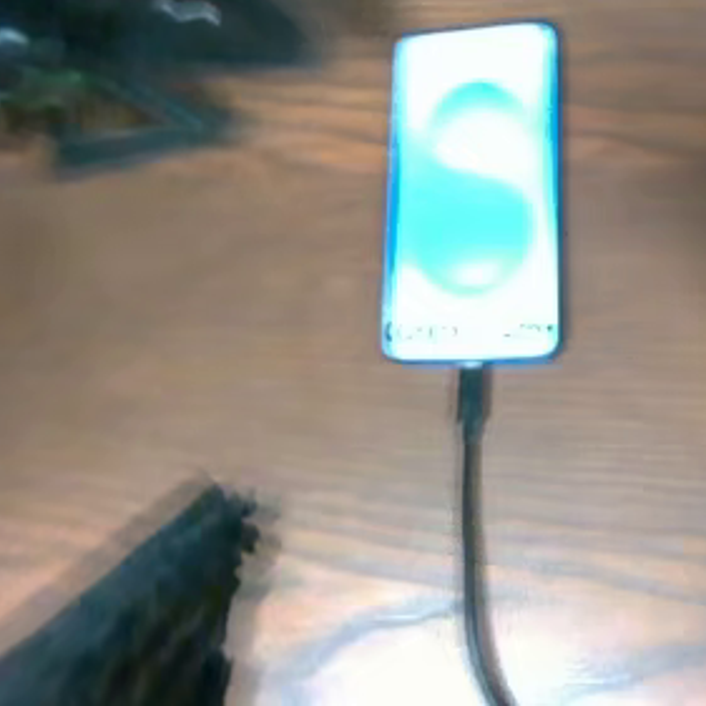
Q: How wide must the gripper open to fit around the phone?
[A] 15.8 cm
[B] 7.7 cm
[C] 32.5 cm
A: B
